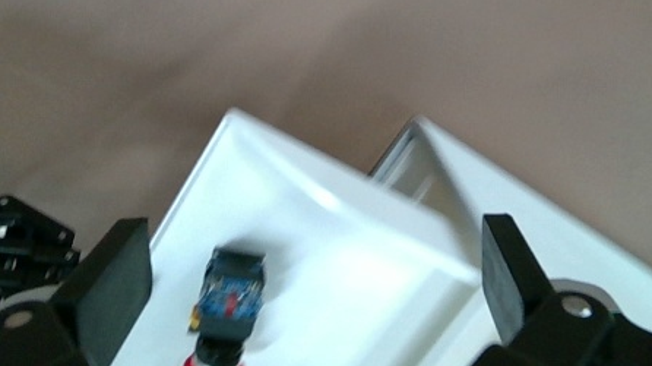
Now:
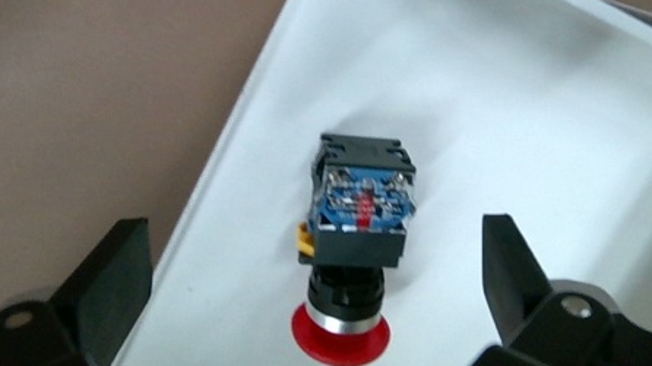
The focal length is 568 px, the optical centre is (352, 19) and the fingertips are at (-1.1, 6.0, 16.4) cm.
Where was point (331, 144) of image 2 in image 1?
[219, 254]
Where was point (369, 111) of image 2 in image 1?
[247, 236]
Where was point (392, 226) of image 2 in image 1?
[246, 313]
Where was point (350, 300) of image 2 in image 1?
[218, 356]
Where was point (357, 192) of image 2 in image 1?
[227, 292]
